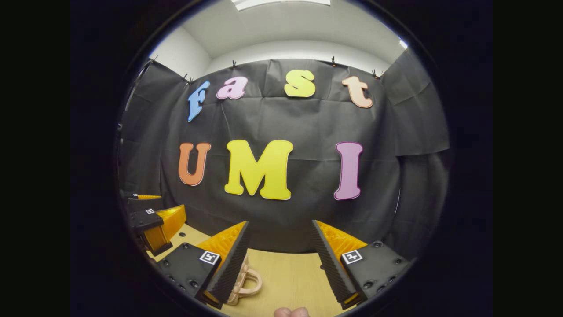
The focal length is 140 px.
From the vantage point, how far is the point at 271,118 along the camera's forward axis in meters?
0.738

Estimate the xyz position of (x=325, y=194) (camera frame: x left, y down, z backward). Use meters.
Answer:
(-0.231, 0.126, -0.683)

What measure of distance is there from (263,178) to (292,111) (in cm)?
44.4

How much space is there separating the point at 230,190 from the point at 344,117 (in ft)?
2.566

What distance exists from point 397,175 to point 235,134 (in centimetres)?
101.7

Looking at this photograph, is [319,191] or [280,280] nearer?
[280,280]

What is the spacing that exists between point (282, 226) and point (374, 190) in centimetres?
55.9

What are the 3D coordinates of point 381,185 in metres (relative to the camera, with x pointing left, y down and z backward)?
(-0.579, 0.088, -0.670)

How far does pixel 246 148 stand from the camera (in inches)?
29.76

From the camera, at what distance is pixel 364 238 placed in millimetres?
669

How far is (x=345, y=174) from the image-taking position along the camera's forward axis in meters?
0.674

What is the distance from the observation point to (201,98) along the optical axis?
849 millimetres

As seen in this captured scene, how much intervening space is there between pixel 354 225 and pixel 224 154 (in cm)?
87.1

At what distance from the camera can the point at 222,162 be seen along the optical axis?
2.601 feet

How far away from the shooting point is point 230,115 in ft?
2.567

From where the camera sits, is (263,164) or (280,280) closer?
(280,280)

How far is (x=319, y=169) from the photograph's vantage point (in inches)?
27.20

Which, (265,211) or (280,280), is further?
(265,211)

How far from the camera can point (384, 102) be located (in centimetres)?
69.9

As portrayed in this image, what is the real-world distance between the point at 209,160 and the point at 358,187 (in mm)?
874

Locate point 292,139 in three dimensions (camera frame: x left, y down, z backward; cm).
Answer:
(-6.9, -18.8, -71.7)
